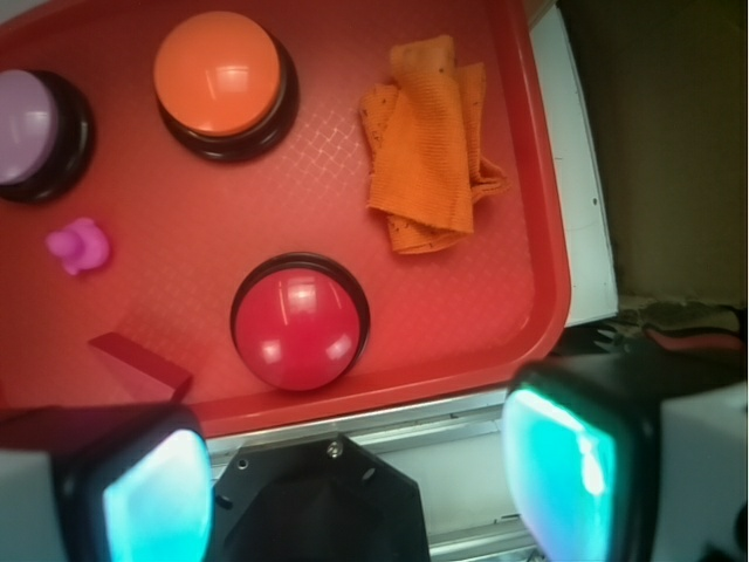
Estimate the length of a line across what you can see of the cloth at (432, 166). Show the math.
True size ≈ 11.5 cm
Edges: (407, 45), (449, 246)
Size in pixels = √((449 − 407)² + (246 − 45)²) = 205 px
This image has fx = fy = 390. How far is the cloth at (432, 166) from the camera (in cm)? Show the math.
Depth = focal length × true size / size in pixels = 390 × 11.5 / 205 = 21.9 cm
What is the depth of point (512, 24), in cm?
22.8
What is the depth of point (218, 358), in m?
0.247
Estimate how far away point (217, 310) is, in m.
0.244
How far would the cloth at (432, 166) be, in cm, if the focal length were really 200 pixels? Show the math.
Depth = focal length × true size / size in pixels = 200 × 11.5 / 205 = 11.2 cm
